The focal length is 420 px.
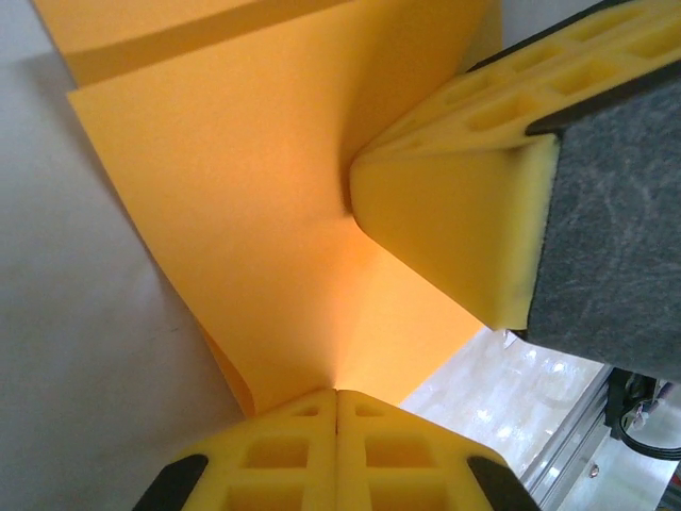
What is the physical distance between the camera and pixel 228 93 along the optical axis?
0.065 meters

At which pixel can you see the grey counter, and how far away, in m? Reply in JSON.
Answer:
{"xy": [64, 319], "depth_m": 0.060}

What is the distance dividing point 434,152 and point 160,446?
0.070 metres

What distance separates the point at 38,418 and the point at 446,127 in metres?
0.079

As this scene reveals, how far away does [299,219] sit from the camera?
0.080 m

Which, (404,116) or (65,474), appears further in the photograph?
(404,116)

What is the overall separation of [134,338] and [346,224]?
45 millimetres

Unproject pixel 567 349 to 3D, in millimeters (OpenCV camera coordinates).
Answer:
(39, 15, 69)

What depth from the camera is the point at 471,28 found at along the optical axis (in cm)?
9.4

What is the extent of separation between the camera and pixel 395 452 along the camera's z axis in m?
0.074

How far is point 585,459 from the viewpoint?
28.1 cm

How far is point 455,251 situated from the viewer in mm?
69

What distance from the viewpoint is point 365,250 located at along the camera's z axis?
9.4 centimetres

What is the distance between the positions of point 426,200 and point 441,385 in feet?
0.274

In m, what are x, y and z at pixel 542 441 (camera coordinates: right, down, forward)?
(0.108, 0.094, 0.215)

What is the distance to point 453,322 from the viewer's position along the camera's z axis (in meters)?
0.125
